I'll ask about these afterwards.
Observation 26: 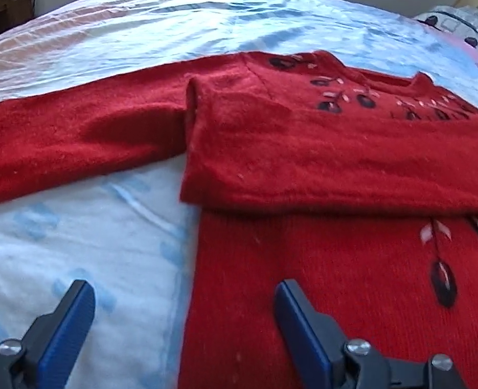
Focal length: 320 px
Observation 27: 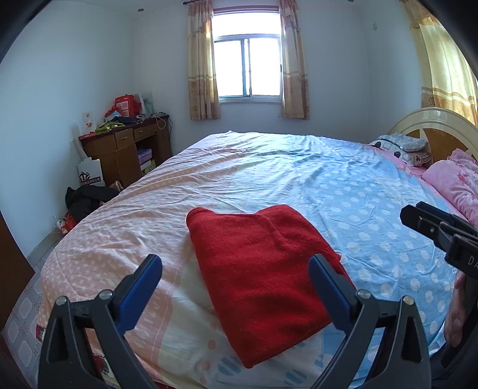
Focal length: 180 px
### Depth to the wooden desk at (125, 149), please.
58.5 in from the camera.

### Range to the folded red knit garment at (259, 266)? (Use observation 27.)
Around 8.6 in.

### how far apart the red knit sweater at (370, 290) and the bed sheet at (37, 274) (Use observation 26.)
My estimate is 5.8 in.

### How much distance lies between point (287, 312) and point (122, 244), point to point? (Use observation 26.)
It's about 3.1 in.

